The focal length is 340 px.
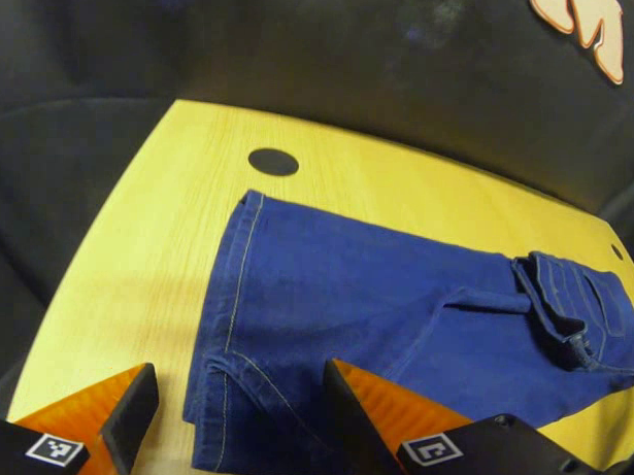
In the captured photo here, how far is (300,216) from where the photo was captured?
28.1 centimetres

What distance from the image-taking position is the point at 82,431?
0.07 metres

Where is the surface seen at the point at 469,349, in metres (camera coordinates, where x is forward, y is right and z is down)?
(0.222, 0.121, 0.095)

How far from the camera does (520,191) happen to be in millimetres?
532

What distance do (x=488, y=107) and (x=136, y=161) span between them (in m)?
0.48

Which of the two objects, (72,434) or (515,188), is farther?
(515,188)

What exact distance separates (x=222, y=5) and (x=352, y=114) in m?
0.24

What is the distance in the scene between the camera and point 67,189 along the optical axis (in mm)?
413

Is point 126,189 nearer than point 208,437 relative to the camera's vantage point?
No

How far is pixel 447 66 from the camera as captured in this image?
0.36 metres

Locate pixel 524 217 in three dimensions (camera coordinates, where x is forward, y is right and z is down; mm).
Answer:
(452, 336, -33)

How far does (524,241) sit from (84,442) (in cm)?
49.4

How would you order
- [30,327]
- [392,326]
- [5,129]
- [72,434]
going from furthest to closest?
[30,327] > [5,129] > [392,326] > [72,434]

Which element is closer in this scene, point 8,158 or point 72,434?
point 72,434

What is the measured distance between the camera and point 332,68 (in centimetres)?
36.4

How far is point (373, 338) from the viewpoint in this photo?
20.7 cm

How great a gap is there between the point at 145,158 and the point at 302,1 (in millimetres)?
268

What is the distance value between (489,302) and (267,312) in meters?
0.19

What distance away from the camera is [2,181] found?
0.34 m

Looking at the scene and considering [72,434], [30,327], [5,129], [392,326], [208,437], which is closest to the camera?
[72,434]

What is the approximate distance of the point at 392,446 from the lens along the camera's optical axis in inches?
3.16

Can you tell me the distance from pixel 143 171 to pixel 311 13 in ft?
0.91

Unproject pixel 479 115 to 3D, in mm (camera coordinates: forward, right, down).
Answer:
(427, 257, -201)
